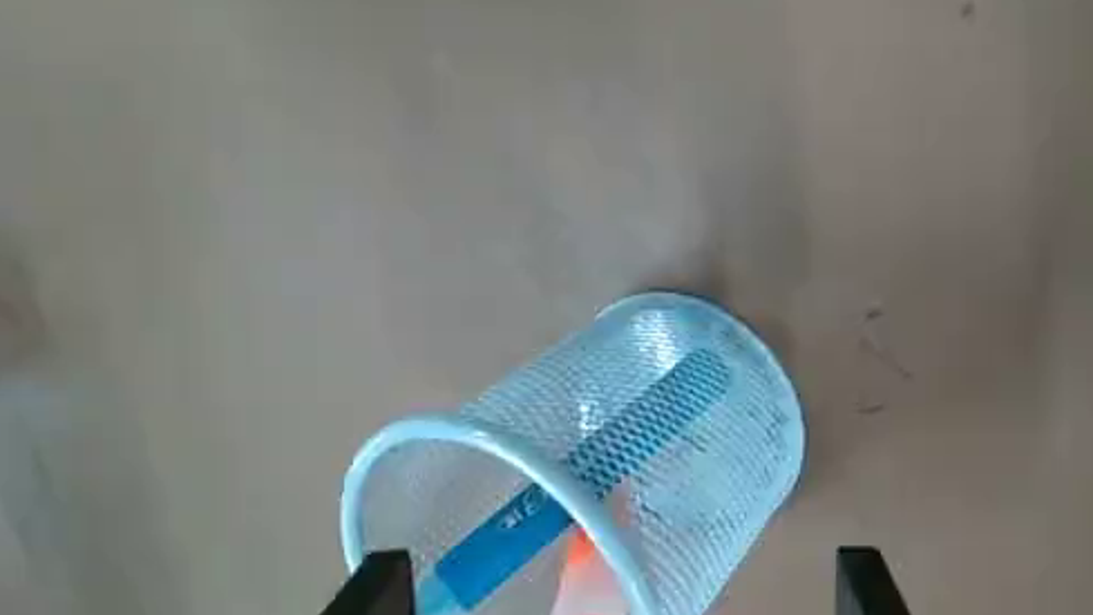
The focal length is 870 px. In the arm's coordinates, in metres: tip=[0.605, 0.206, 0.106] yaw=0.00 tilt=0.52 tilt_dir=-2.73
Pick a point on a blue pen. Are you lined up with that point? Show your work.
Blue pen: at (595, 472)
Going straight down, the gripper lands at: (825, 348)
Error right in the image: about -0.024 m
Error up in the image: about -0.001 m
Image right, in the arm's axes = (cos(yaw), sin(yaw)) = (cos(0.00), sin(0.00)) = (1.000, 0.000)
Image up, in the arm's axes = (-sin(yaw), cos(yaw)) = (0.000, 1.000)
Move = error right * image right + error up * image up = -0.024 * (1.000, 0.000) + (-0.001) * (0.000, 1.000) = (-0.024, -0.001) m
Goal = tip + move = (0.605, 0.206) + (-0.024, -0.001) = (0.581, 0.205) m
Length of the move = sqrt((-0.024)^2 + (-0.001)^2) = 0.024 m
Lined up (within 0.02 m)? 0.024 >= 0.02, so no
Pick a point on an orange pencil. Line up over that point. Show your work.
Orange pencil: at (586, 598)
Going straight down, the gripper lands at: (825, 348)
Error right in the image: about -0.046 m
Error up in the image: about -0.062 m
Image right, in the arm's axes = (cos(yaw), sin(yaw)) = (cos(0.00), sin(0.00)) = (1.000, 0.000)
Image up, in the arm's axes = (-sin(yaw), cos(yaw)) = (0.000, 1.000)
Move = error right * image right + error up * image up = -0.046 * (1.000, 0.000) + (-0.062) * (0.000, 1.000) = (-0.046, -0.062) m
Goal = tip + move = (0.605, 0.206) + (-0.046, -0.062) = (0.559, 0.144) m
Length of the move = sqrt((-0.046)^2 + (-0.062)^2) = 0.077 m
Already lined up (within 0.02 m)? 0.077 >= 0.02, so no
